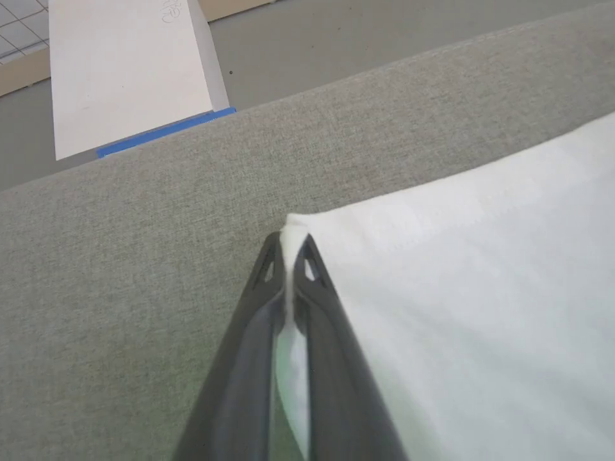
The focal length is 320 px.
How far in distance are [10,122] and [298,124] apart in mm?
761

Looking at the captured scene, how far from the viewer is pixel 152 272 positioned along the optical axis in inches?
5.04

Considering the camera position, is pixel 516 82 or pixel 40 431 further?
pixel 516 82

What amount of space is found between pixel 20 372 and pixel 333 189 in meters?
0.16

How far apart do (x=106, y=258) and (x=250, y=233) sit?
0.222 feet

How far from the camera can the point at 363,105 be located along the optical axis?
14.4cm

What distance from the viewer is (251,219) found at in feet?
0.43

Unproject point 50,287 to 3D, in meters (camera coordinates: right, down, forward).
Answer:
(-0.117, 0.026, 0.131)

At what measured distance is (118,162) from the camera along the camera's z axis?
150mm

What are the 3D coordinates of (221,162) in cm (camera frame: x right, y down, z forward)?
(-4.0, -3.2, 14.3)

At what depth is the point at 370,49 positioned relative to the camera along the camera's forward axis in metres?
0.55

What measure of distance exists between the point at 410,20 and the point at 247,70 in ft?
1.01

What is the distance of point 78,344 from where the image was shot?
0.12 metres

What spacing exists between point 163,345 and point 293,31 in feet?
2.04

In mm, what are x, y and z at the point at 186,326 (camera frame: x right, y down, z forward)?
(-48, 38, 121)

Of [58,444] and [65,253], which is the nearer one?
[58,444]

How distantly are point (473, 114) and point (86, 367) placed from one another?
7.63 inches

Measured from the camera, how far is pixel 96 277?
0.426ft

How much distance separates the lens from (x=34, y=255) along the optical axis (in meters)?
0.14

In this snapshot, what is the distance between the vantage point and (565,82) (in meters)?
0.14
